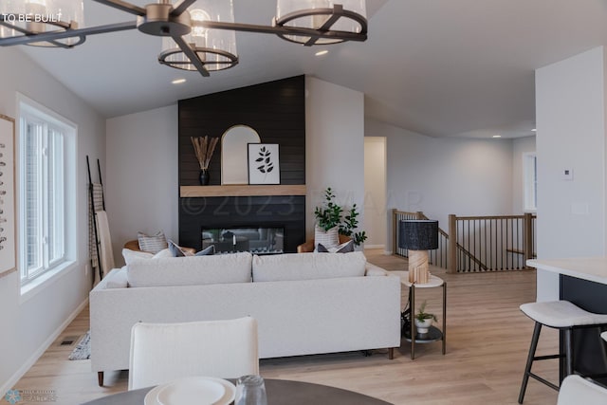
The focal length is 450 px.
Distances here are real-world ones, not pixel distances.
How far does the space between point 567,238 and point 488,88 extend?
7.76 ft

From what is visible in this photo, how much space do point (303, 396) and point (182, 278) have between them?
220 centimetres

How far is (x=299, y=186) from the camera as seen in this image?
23.2 ft

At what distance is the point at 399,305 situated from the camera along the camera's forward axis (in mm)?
3619

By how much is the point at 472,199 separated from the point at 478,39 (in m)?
5.96

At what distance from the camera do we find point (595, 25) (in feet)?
12.8

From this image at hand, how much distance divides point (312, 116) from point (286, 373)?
15.9 ft

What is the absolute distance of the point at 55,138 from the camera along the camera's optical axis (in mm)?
4840

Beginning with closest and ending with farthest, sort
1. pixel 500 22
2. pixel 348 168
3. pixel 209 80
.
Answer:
pixel 500 22
pixel 209 80
pixel 348 168

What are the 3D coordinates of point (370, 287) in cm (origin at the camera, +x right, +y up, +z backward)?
(53, -67, -355)

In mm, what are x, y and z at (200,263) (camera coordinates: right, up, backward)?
(-777, -458, -3393)

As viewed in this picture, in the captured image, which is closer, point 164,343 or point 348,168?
point 164,343

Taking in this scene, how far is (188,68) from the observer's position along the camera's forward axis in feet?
6.40

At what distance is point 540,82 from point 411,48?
1.48 meters

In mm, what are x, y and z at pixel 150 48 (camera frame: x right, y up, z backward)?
(-1478, 1482, -4336)

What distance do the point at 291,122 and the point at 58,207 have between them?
3.63 metres

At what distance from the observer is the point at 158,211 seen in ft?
23.7

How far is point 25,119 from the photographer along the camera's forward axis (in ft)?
13.0

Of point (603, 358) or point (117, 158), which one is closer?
point (603, 358)

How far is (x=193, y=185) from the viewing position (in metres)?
6.88

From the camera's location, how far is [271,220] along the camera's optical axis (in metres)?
7.15

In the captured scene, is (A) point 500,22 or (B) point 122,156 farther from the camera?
(B) point 122,156

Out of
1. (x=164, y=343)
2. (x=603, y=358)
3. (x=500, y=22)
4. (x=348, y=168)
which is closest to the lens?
(x=164, y=343)
